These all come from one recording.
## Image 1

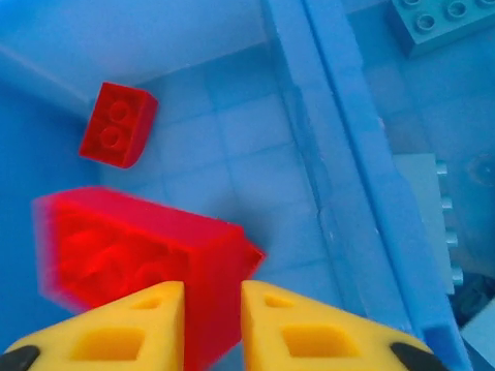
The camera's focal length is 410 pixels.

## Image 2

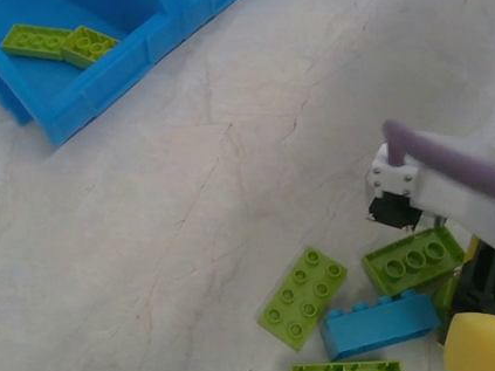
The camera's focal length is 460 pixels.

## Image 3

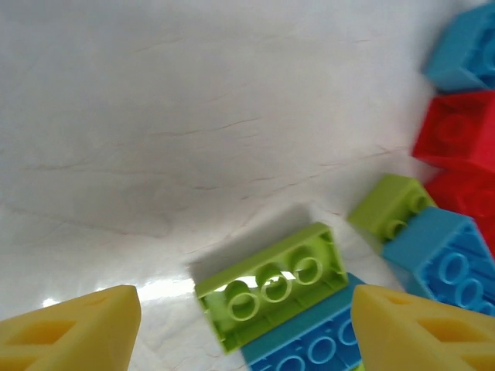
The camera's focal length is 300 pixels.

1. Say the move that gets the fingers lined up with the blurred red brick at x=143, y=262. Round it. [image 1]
0.02 m left, then 0.00 m up
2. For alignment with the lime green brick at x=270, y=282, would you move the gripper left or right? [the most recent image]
right
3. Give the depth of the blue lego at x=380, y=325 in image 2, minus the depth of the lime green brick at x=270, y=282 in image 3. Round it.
0.14 m
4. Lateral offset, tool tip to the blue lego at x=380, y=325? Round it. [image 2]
0.10 m right
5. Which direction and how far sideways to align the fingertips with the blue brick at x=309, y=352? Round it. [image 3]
0.03 m right
